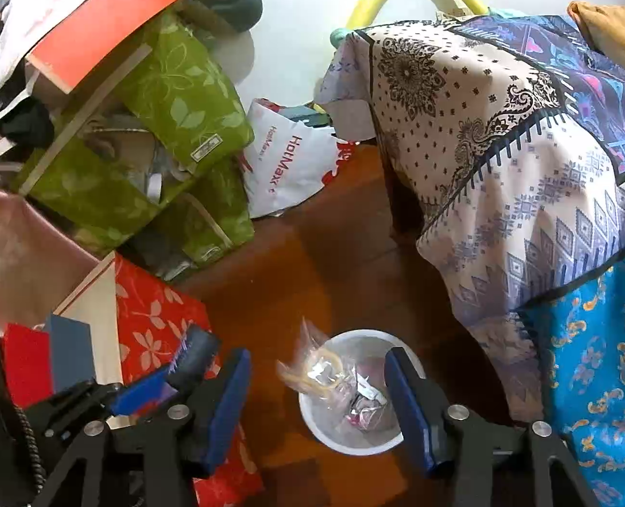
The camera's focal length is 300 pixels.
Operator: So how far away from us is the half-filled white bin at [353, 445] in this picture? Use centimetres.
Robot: 36.6
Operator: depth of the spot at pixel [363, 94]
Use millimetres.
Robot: 384
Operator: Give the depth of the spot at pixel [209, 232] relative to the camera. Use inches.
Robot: 29.2
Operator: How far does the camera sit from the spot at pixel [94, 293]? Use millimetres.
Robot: 478
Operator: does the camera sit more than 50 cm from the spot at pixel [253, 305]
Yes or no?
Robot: Yes
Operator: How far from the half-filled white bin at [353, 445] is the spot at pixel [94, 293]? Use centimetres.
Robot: 55.1
